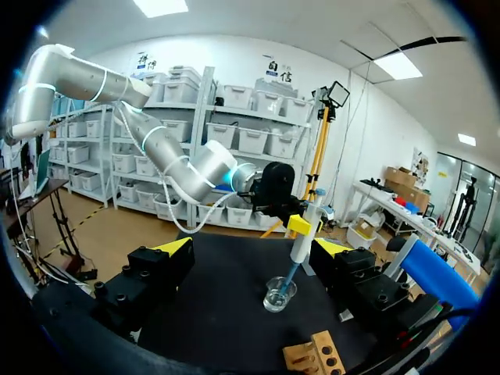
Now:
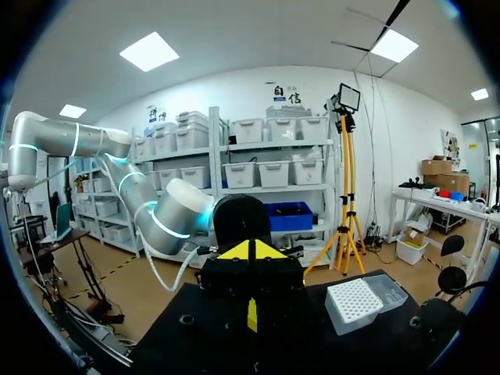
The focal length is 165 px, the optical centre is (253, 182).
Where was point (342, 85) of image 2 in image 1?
[336, 83]
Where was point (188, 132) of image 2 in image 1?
[179, 85]
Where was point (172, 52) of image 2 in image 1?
[183, 5]
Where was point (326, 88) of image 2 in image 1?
[318, 76]
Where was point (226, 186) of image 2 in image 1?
[204, 143]
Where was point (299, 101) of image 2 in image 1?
[289, 80]
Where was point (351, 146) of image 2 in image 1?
[326, 134]
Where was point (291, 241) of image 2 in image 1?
hidden
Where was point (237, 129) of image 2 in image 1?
[227, 93]
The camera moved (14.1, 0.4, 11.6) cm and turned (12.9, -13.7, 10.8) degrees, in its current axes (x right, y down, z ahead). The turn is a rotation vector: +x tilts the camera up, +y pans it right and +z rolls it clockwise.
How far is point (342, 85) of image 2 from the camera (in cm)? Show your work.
Same point in image 1: (336, 83)
Lens distortion: too large to triangulate
Estimated depth ≈ 105.2 cm
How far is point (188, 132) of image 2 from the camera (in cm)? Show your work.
Same point in image 1: (179, 85)
Lens distortion: too large to triangulate
Estimated depth ≈ 158.1 cm
